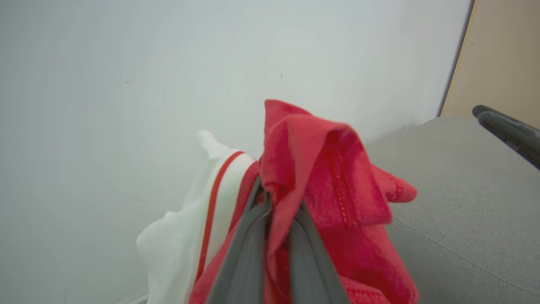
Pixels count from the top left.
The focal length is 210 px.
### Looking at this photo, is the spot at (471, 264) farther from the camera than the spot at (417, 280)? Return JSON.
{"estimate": false}

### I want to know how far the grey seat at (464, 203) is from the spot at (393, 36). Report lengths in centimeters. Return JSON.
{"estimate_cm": 69.0}

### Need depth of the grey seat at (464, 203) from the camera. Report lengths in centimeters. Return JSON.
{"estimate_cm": 43.3}

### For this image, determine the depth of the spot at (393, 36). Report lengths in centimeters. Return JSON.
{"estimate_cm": 79.0}

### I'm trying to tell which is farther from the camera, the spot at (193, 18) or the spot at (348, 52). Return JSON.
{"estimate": "spot at (348, 52)"}

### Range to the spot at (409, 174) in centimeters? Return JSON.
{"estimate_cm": 53.9}

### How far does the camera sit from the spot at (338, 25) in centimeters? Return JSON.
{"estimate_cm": 61.3}

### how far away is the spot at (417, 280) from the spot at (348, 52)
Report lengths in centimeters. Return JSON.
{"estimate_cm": 66.7}

